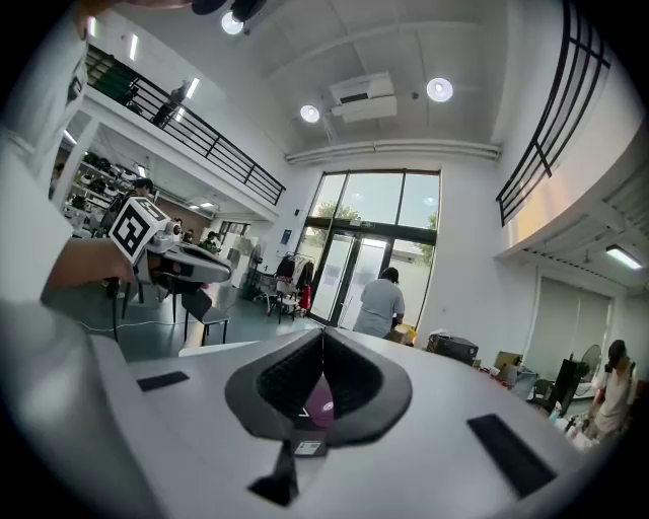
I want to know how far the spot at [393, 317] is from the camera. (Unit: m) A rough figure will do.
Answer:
1.8 m
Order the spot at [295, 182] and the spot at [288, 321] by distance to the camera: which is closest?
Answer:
the spot at [288, 321]
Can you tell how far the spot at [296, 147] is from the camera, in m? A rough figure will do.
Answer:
5.0 m
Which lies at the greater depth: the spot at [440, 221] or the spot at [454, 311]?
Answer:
the spot at [440, 221]
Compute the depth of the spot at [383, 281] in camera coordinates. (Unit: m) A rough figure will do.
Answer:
1.8 m
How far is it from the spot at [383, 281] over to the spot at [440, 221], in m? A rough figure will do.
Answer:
2.2 m
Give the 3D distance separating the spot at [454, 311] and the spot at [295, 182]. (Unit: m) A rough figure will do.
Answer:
5.7 m
